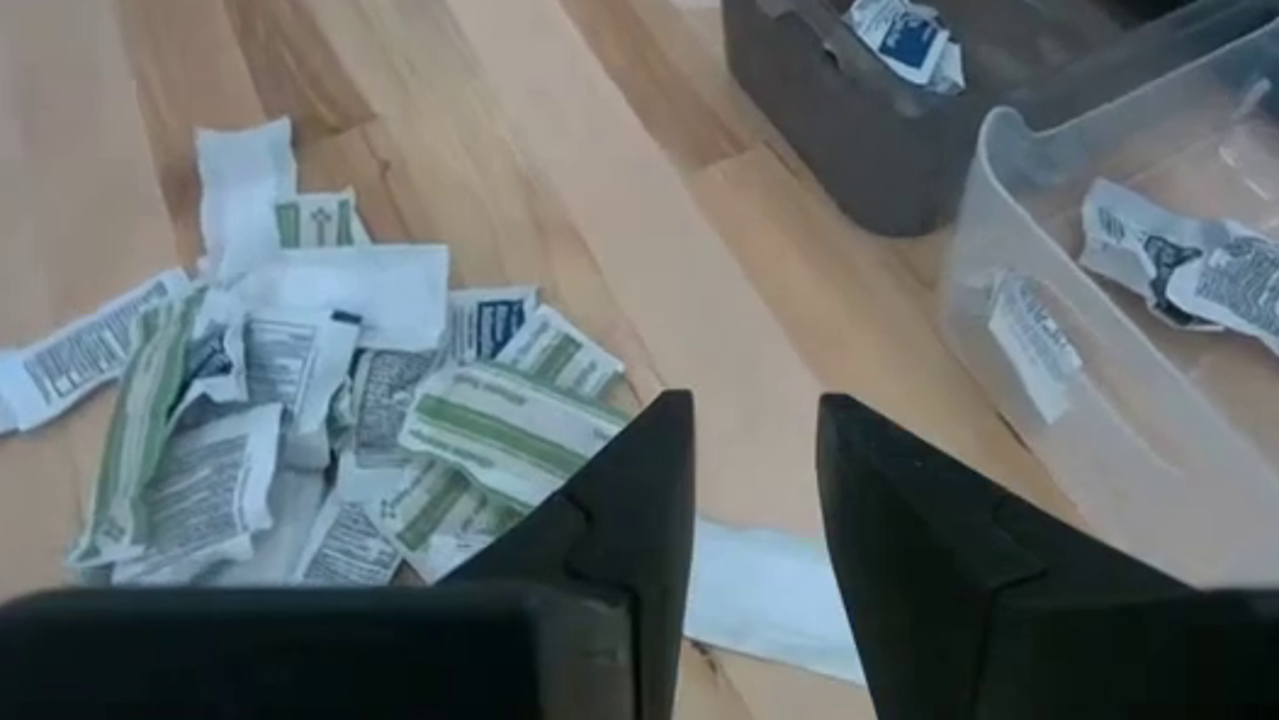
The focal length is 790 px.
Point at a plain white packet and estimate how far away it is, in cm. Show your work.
Position in the image: (764, 602)
Edges: (766, 657), (796, 539)
Size in the image = √((796 - 766)² + (657 - 539)²) = 122 px
Actual size ≈ 3.2 cm
Distance = focal length × actual size / size in the image = 790 × 3.2 / 122 = 20.7 cm
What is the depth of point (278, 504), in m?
0.226
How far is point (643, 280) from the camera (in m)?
0.274
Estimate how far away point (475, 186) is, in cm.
29.5
